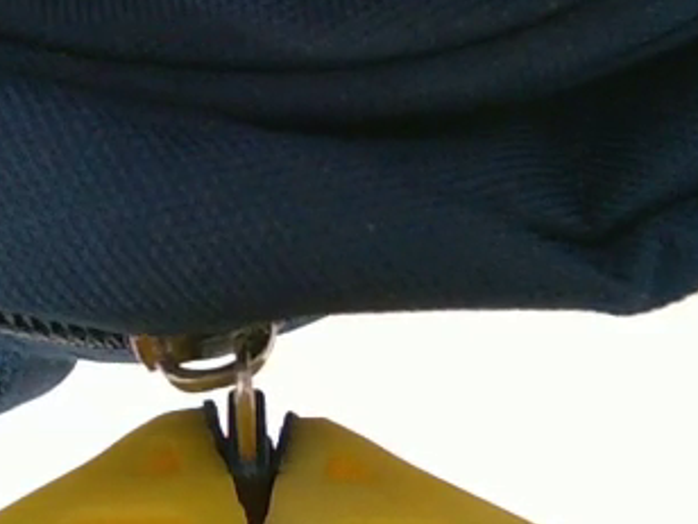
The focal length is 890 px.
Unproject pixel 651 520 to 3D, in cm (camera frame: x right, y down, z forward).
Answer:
(5.1, 4.3, 16.4)

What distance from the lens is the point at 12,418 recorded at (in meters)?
0.162

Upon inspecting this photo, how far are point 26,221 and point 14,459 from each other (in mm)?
97

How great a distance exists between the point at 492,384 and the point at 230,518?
3.58 inches

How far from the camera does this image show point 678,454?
16.0cm

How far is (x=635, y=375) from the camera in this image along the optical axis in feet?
0.513

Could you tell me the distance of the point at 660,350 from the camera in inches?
6.10

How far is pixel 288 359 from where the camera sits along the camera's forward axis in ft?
0.514

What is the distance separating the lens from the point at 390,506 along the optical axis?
76 mm

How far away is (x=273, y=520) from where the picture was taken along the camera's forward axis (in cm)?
7.3

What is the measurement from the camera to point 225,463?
8.3 cm

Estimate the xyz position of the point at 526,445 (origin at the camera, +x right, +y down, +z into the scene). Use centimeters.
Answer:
(3.0, 3.1, 16.1)

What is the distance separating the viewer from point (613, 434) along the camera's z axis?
0.159m

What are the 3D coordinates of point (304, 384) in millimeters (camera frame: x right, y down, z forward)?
(-8, 21, 158)
